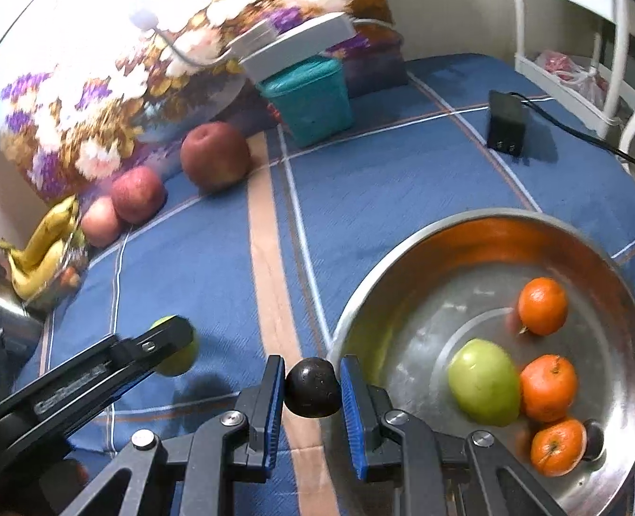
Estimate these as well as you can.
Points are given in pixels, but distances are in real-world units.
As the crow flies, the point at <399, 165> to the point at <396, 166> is 0.003 m.
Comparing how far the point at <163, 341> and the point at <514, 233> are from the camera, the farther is the point at <514, 233>.
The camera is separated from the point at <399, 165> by 0.253 m.
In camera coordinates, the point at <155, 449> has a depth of 0.056 m.
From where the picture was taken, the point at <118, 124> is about 0.294 m away.
